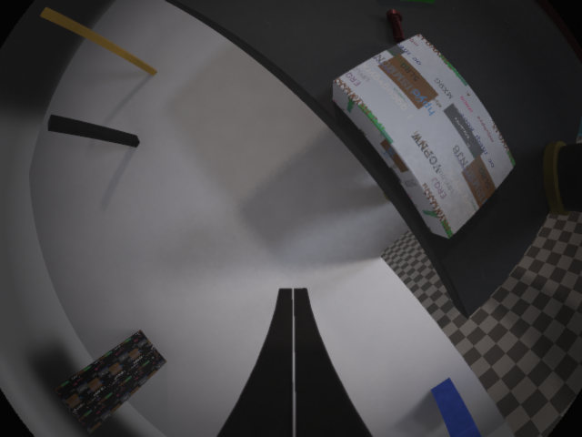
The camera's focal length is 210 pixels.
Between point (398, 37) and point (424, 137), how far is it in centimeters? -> approx. 10.7 centimeters
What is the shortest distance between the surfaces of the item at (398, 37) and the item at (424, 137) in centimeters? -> approx. 1.0 centimeters
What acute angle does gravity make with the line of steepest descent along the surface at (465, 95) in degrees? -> approx. 90°
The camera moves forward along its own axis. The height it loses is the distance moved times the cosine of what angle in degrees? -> approx. 11°
